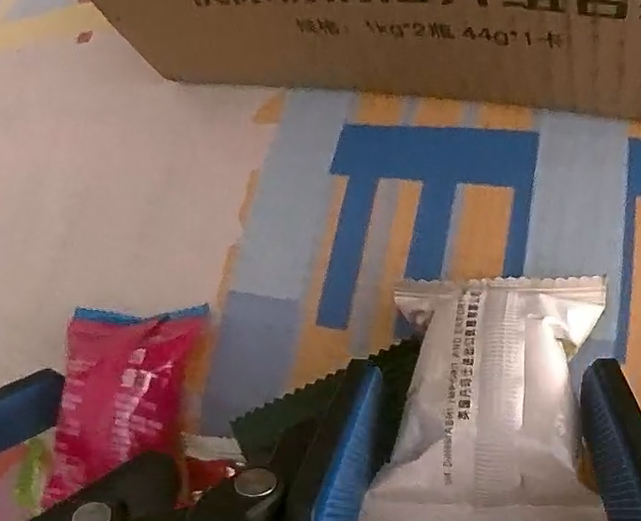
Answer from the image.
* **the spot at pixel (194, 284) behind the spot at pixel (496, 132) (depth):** 3 centimeters
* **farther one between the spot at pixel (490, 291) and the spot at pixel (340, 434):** the spot at pixel (490, 291)
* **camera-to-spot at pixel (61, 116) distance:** 25 centimeters
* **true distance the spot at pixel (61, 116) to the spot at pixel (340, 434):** 22 centimeters
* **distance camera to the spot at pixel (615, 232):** 13 centimeters
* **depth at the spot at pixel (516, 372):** 10 centimeters
